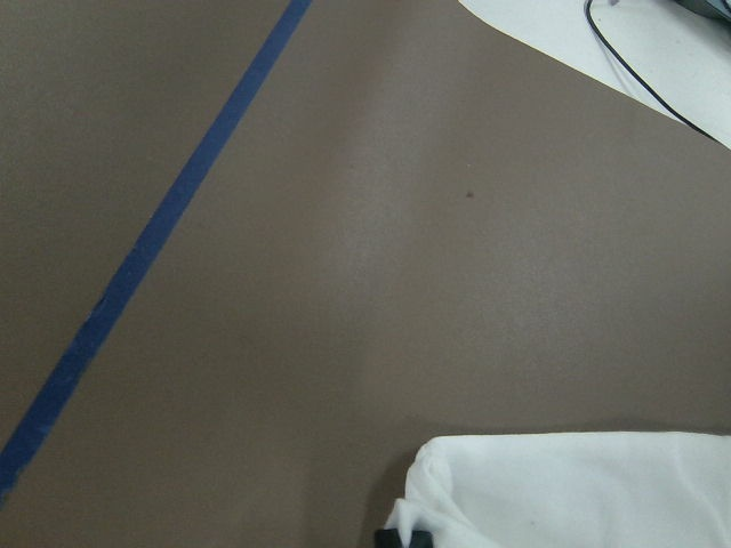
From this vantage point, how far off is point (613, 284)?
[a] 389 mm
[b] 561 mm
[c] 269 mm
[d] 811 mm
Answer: [c]
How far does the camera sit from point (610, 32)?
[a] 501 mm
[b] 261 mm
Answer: [a]
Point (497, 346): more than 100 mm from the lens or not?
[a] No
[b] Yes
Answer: [b]
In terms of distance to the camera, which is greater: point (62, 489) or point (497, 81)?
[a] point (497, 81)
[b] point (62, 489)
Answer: [a]
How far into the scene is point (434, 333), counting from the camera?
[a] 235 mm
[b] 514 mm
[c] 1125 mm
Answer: [a]
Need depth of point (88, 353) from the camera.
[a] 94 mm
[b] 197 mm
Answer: [b]
